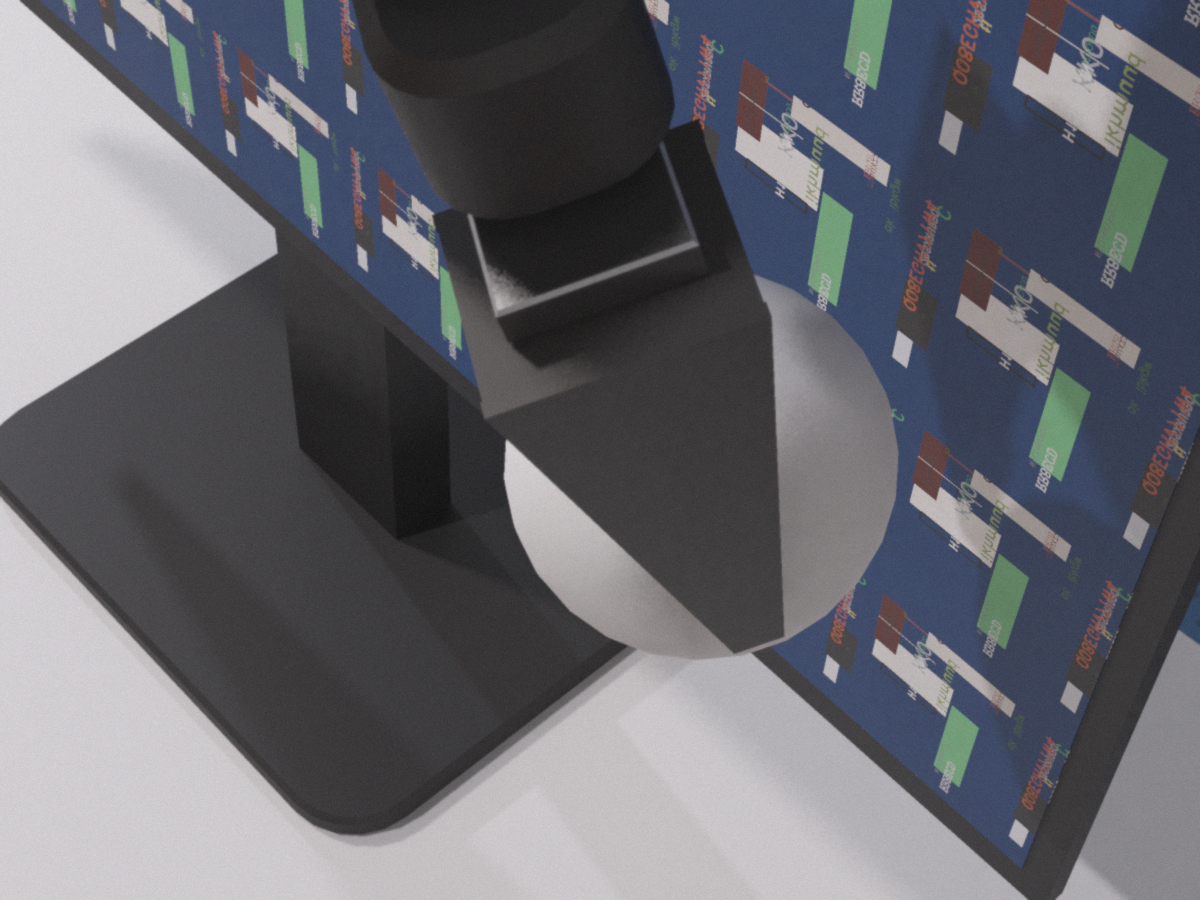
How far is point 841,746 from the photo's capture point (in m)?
0.749

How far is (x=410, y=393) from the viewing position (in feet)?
2.387

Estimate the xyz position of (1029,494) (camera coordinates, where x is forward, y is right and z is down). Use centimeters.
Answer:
(46.5, 9.0, 0.9)

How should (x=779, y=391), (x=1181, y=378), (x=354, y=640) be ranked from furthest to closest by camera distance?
(x=354, y=640)
(x=1181, y=378)
(x=779, y=391)

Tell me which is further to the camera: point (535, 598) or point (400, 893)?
point (535, 598)

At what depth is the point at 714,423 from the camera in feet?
0.872

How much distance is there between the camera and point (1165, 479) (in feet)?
1.406

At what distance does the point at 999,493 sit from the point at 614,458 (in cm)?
22.2

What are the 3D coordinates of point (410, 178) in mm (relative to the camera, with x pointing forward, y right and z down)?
(601, -51, -73)

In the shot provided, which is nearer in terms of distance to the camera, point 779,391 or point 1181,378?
point 779,391

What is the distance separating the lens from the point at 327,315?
2.365 feet

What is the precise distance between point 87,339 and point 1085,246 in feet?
1.708

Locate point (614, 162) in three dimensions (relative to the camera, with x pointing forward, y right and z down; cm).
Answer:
(24.5, 0.2, -3.2)

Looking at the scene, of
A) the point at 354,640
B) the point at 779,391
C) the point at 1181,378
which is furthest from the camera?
the point at 354,640

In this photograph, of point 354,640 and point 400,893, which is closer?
point 400,893

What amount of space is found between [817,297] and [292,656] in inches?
12.71

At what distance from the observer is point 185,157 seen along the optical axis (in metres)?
0.908

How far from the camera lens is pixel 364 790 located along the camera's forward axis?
2.364ft

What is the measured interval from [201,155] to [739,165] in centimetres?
27.4

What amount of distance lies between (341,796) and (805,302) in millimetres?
393

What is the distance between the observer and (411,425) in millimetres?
741

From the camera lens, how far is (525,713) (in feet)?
2.435

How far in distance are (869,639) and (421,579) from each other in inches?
10.17
